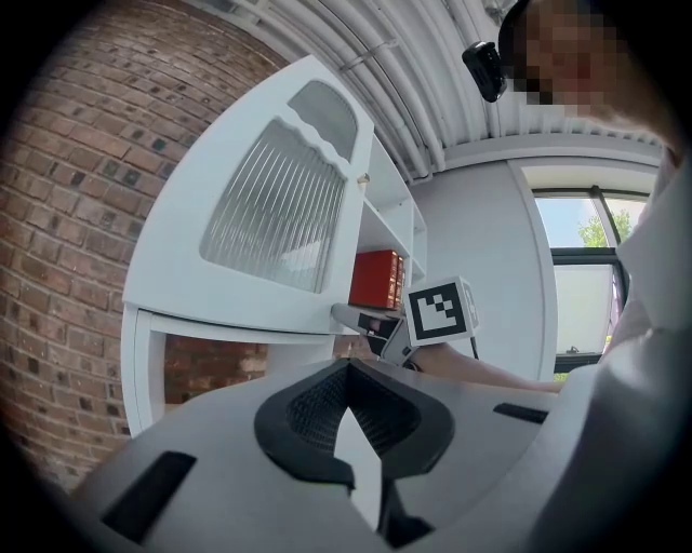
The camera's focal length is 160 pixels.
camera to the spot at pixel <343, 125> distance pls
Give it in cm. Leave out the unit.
30.8
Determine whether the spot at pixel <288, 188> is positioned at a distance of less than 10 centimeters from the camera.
no
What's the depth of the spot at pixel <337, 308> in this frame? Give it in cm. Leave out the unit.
25.1
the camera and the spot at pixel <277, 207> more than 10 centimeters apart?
yes
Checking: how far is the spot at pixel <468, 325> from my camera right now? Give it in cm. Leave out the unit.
13.2
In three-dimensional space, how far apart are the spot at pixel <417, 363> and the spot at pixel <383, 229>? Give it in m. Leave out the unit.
0.410
